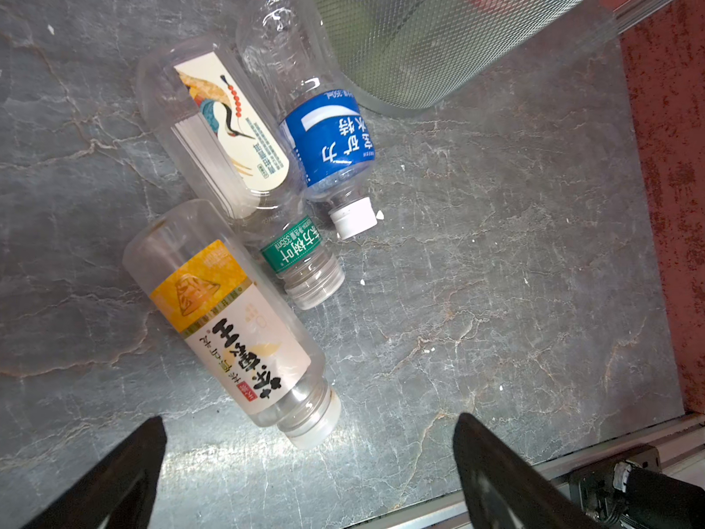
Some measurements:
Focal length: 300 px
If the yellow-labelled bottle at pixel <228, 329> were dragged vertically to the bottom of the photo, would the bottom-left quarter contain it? Yes
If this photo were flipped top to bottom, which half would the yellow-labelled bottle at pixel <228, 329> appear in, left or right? Left
